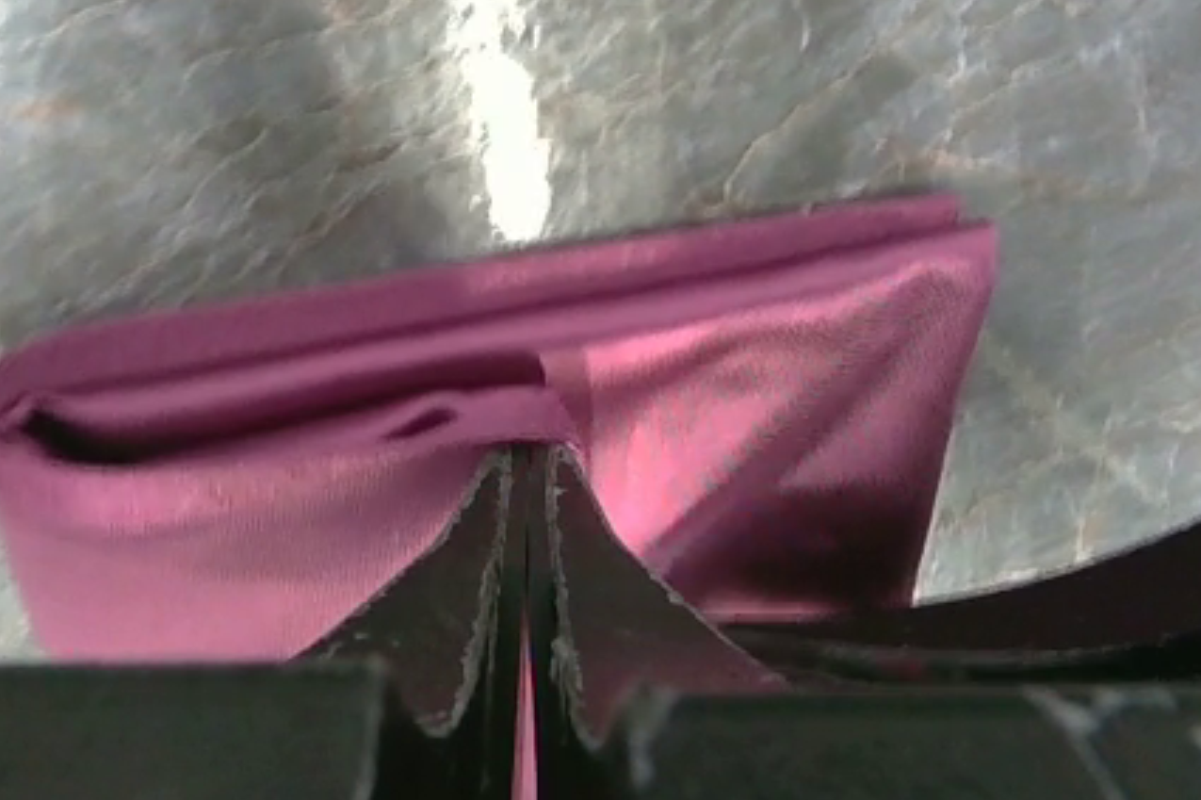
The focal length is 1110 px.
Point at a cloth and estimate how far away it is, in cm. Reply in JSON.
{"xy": [207, 479], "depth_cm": 15.8}
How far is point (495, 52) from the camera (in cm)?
14.4
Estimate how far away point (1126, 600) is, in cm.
14.7
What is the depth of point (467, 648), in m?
0.08
